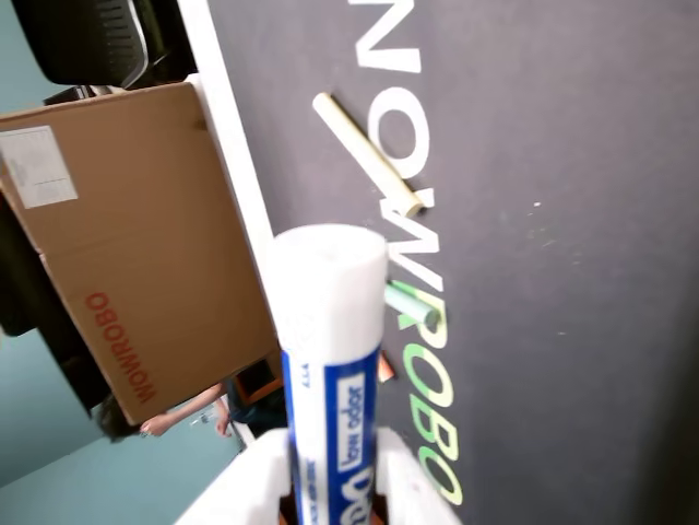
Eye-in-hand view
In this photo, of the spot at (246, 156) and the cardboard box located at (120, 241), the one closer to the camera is the spot at (246, 156).
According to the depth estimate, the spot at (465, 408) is 7.9 inches from the camera.
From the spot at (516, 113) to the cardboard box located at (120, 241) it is 18.3 inches.
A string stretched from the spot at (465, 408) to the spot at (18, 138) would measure 18.8 inches.
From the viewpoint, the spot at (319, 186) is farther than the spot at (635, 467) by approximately 4.6 inches.
